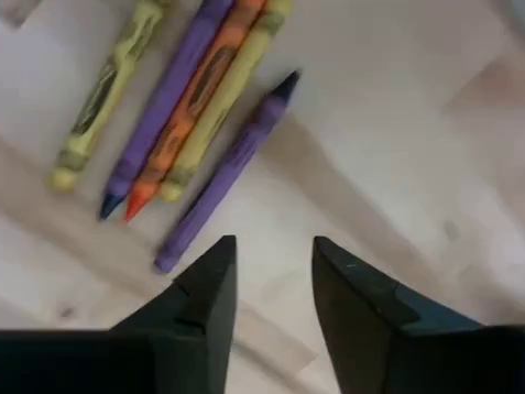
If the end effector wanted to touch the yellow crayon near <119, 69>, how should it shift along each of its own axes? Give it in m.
You'd move 0.052 m left, 0.053 m up and 0.026 m forward.
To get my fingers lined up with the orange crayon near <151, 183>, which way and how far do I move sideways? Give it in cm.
For the orange crayon near <151, 183>: 4.5 cm left.
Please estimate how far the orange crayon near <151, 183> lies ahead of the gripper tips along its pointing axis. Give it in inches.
I'd say 1.0 in.
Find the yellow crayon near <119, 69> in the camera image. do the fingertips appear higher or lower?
The fingertips are lower in the camera image.
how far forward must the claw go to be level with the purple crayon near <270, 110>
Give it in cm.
That'd be 3.6 cm.
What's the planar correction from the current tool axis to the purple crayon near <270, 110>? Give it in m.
Move 0.003 m left and 0.039 m up.
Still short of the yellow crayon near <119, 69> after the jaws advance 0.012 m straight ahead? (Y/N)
Y
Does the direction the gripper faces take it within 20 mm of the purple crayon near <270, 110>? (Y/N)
N
